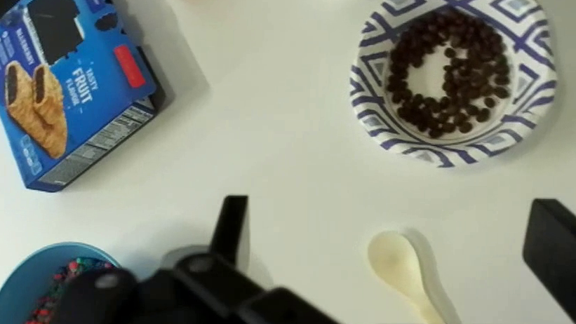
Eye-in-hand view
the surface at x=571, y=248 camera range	13.4 centimeters
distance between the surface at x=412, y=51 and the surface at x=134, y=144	28.1 centimeters
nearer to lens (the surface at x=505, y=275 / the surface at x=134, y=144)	The surface at x=505, y=275
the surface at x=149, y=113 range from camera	49.7 centimeters
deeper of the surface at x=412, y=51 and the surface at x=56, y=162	The surface at x=56, y=162
